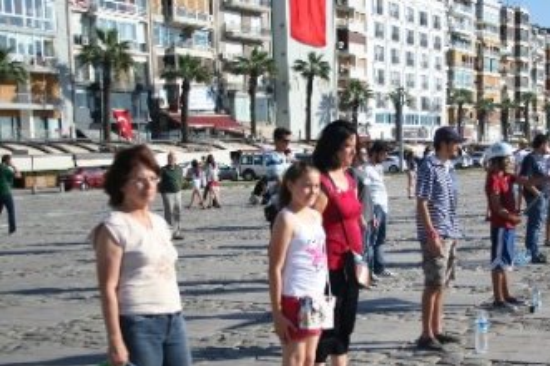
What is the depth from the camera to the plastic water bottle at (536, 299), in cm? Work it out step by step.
Edge pixels: (536, 285), (534, 313)
True size across the view: about 28.1 cm
Size in pixels = sqrt((536 - 534)^2 + (313 - 285)^2) = 28 px
Focal length: about 900 px
Distance = focal length * true size / size in pixels = 900 * 28.1 / 28 = 903.2 cm
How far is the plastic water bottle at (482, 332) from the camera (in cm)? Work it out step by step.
Edge pixels: (481, 310), (481, 354)
True size across the view: about 35.5 cm
Size in pixels = 354 - 310 = 44 px
Distance = focal length * true size / size in pixels = 900 * 35.5 / 44 = 726.1 cm
